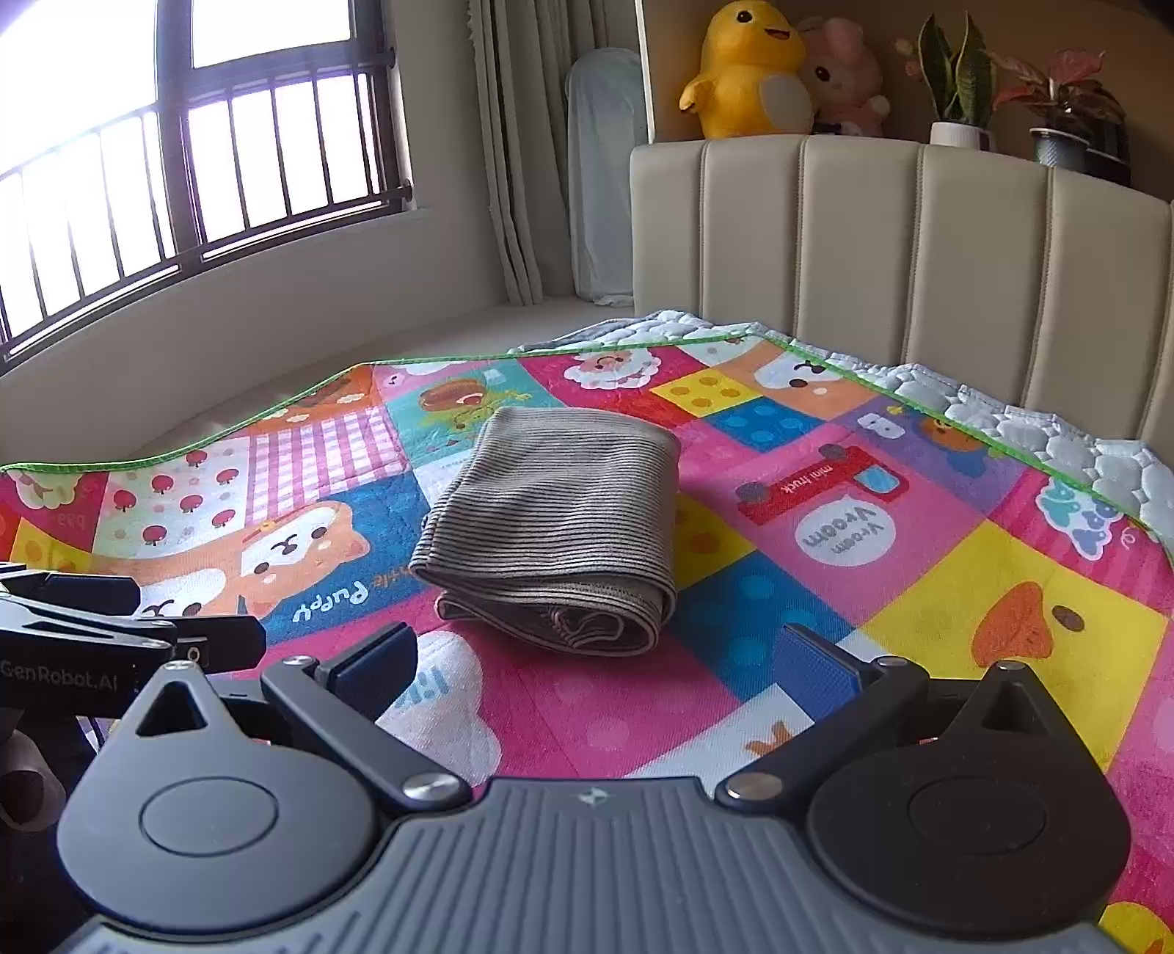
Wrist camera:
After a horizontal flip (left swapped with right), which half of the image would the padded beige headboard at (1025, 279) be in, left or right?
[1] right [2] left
2
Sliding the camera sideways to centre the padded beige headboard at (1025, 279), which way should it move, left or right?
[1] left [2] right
2
